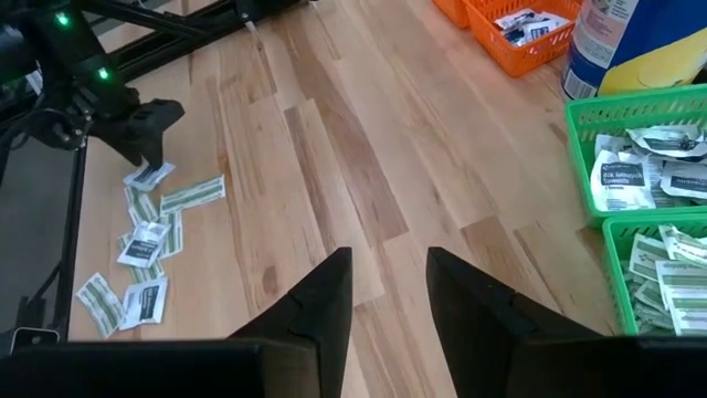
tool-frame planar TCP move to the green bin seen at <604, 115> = right: 21.2 cm / up: 1.3 cm
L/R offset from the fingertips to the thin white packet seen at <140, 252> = left: 27.5 cm
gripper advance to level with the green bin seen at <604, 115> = 23.2 cm
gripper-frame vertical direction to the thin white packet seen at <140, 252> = down
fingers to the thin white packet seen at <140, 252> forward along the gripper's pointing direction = 28.2 cm
